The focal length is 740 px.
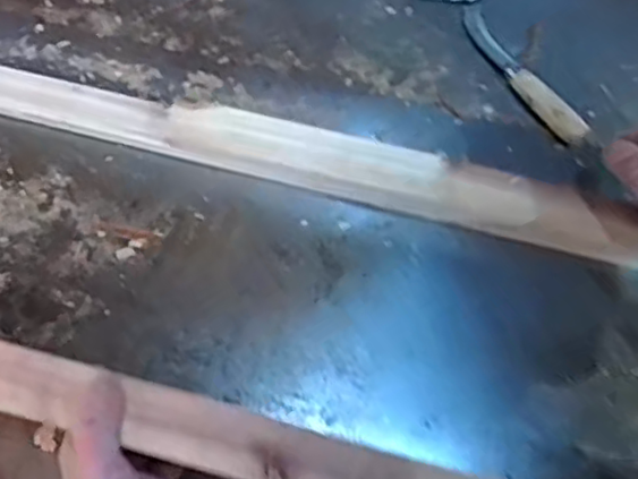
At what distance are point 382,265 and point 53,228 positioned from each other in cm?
30.2

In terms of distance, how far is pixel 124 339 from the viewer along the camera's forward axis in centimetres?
63.2

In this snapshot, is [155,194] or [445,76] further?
[445,76]

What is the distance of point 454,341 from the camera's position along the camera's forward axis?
0.667 m

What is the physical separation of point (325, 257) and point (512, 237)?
0.166m

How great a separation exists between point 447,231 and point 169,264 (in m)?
0.252

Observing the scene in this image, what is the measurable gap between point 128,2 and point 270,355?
39.8cm

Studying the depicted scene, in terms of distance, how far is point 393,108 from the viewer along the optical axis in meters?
0.736

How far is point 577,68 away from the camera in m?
0.767

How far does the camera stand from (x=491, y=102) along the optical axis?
2.454ft

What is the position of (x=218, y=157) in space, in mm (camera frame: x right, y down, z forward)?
(-97, -77, 684)

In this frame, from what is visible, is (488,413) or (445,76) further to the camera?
(445,76)

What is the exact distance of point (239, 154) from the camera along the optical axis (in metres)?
0.676

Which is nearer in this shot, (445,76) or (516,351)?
(516,351)

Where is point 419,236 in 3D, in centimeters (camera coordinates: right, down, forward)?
(8.8, -0.5, 68.9)

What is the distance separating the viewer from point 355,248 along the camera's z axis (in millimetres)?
682

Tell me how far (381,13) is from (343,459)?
48.0 centimetres

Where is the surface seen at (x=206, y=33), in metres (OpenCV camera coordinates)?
(-0.119, -0.217, 0.750)

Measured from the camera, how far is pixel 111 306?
0.641m

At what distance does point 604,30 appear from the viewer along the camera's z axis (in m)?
0.764

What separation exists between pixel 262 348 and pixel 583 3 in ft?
1.573
